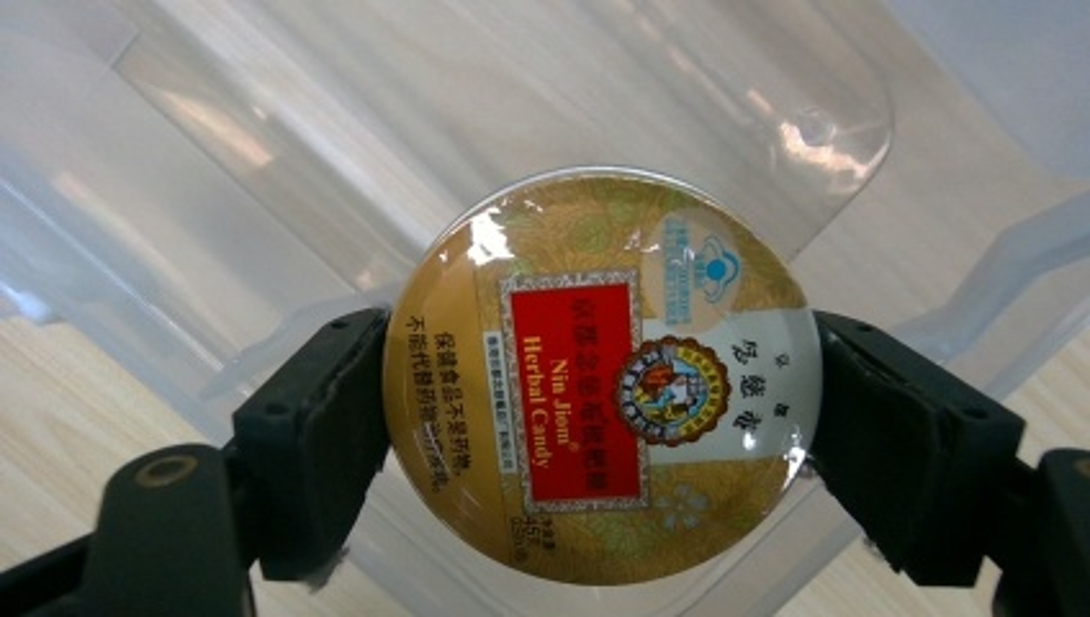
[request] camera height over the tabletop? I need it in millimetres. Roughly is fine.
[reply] The camera is at 195 mm.
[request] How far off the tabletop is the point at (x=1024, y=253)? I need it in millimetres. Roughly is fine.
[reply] Its height is 0 mm.
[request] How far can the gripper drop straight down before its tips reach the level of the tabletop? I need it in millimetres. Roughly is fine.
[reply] The tips are 85 mm up.
